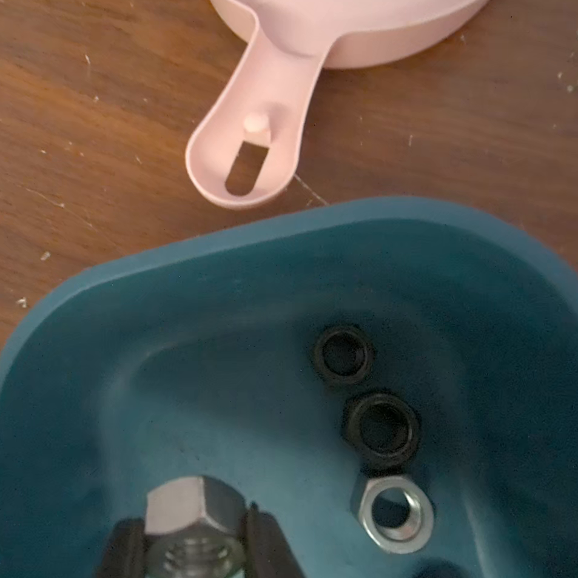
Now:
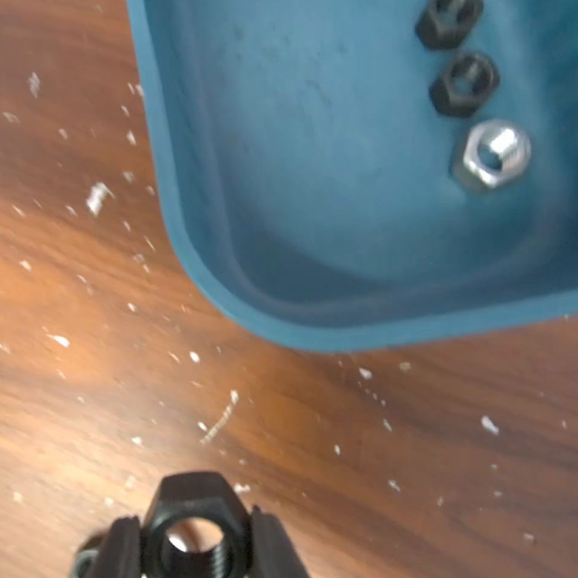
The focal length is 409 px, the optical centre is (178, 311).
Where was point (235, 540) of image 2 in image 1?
on the gripper
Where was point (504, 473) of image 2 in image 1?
out of view
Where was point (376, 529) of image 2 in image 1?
out of view
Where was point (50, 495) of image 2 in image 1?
out of view
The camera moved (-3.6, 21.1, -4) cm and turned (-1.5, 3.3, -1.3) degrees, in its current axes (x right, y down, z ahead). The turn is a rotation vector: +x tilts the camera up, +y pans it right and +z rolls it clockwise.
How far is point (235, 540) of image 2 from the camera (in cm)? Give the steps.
Same point in image 1: it moves with the camera, so can't triangulate
Depth ≈ 8.8 cm
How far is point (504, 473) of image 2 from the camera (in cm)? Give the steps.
Same point in image 1: out of view, so can't triangulate
Depth ≈ 16.4 cm
